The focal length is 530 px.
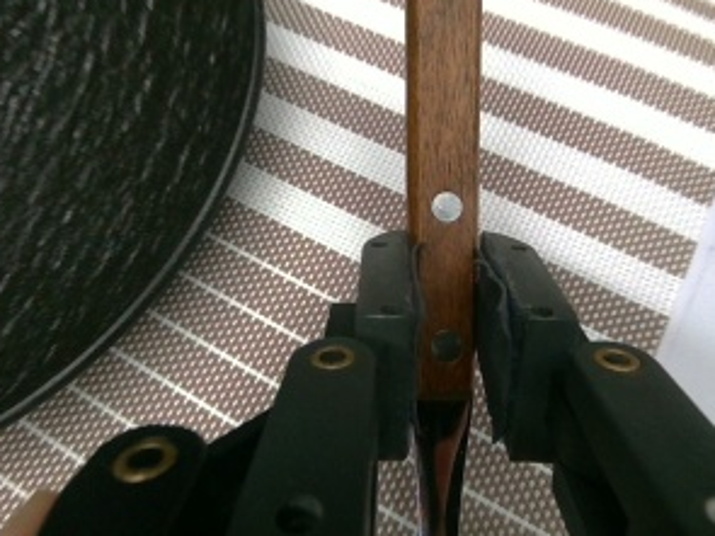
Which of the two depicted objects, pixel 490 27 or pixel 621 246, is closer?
pixel 621 246

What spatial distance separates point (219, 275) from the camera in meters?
0.14

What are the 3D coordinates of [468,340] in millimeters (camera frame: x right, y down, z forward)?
(21, 14, 98)

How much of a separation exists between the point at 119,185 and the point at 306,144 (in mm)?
50

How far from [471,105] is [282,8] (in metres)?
0.10

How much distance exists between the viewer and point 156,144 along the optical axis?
0.14m

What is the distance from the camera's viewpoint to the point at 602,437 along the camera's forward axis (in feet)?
0.20

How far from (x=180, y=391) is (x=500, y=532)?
0.274 ft

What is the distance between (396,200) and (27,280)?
9.4 cm

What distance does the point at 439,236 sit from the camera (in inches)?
3.83

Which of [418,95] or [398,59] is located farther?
[398,59]

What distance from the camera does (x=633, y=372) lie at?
6.7cm

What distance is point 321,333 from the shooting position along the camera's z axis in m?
0.14

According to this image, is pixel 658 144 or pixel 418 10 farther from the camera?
pixel 658 144

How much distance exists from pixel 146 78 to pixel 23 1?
0.05 m

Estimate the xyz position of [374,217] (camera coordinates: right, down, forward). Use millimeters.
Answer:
(5, -14, 144)

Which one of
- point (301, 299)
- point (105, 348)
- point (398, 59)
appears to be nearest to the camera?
point (105, 348)

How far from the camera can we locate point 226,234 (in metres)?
0.15

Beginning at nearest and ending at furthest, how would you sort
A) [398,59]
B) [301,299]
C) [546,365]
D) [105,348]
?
[546,365], [105,348], [301,299], [398,59]

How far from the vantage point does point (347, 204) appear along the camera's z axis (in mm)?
146

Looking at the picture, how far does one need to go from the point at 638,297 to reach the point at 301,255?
89 millimetres

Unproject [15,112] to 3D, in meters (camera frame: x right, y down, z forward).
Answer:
(-0.096, -0.044, 0.156)

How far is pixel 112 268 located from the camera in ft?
0.42
